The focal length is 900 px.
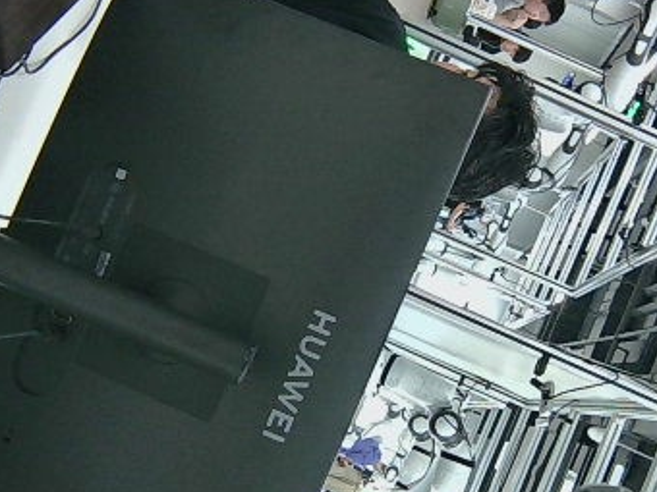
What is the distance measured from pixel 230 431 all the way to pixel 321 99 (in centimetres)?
26.9

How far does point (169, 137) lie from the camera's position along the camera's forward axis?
0.739 metres

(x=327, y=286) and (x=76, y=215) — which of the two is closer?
(x=327, y=286)

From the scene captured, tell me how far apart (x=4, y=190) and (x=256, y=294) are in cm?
34.1

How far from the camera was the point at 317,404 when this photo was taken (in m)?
0.689

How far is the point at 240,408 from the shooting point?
69.5cm

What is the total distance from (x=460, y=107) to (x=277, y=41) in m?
0.156

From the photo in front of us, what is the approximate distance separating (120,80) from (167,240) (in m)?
0.140

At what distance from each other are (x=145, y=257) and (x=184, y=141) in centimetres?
9.7

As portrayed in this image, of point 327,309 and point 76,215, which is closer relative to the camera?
point 327,309

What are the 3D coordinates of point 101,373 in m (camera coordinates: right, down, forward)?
(-0.177, 0.101, 0.721)

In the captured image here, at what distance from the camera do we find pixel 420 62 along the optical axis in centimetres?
71.2

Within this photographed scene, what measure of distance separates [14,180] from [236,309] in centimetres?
34.7

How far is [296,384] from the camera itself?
692 millimetres

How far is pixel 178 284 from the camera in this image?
28.23 inches

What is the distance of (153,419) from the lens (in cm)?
70.7

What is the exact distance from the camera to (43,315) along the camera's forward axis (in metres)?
0.738

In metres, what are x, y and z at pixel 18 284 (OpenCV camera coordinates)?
(-0.213, 0.028, 0.646)

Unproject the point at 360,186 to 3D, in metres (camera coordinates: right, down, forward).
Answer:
(0.025, -0.046, 0.704)

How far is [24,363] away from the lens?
29.08 inches
